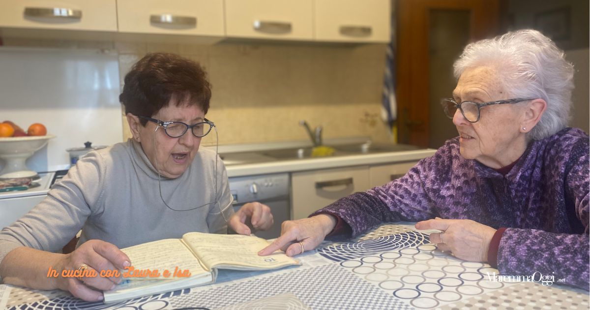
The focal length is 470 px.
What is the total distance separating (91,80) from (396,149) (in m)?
1.60

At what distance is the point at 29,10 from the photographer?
6.23 ft

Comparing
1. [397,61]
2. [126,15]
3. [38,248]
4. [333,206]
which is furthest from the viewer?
[397,61]

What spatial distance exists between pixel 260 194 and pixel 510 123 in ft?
3.97

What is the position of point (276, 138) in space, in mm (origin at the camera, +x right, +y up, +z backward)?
(-110, 101, -2799)

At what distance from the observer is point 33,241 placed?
40.4 inches

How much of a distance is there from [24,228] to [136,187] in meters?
0.29

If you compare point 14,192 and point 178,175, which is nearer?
point 178,175

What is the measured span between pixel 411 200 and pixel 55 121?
1.68 metres

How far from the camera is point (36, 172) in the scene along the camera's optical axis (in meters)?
1.96

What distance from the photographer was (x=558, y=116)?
3.71ft

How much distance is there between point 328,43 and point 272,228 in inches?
60.4

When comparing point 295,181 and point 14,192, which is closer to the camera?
point 14,192

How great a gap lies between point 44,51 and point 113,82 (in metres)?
0.31

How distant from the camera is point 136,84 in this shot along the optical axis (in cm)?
119

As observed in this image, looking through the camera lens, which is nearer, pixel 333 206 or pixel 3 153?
pixel 333 206

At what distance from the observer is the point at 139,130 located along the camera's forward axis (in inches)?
48.5

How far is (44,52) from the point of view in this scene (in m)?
2.12

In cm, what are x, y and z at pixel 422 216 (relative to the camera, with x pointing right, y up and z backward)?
(37, -18, -135)

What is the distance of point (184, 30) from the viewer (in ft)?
7.17

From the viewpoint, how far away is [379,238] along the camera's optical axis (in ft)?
3.91

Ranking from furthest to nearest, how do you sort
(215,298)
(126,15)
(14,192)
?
(126,15), (14,192), (215,298)

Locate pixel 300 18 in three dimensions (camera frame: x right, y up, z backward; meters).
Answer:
(0.03, 0.71, -2.44)
